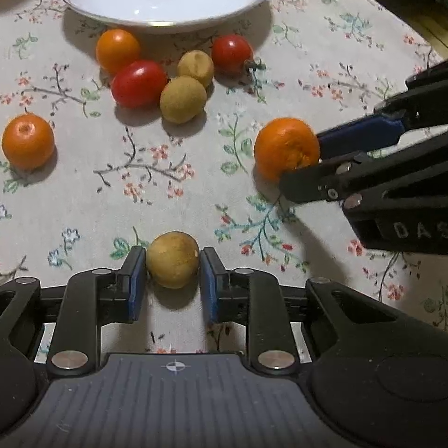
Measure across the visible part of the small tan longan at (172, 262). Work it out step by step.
Physical size ~ 2.5 cm
Endpoints: (172, 231), (172, 289)
Size in the image = 289 - 231 = 58 px
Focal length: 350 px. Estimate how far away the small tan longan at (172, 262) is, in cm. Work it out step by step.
Distance from the camera = focal length * physical size / size in the image = 350 * 2.5 / 58 = 15.1 cm
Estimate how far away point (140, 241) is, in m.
0.18
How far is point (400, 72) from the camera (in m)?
0.24
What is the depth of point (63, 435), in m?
0.04
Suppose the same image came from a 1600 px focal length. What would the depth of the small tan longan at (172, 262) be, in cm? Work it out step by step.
Distance from the camera = focal length * physical size / size in the image = 1600 * 2.5 / 58 = 69.0 cm
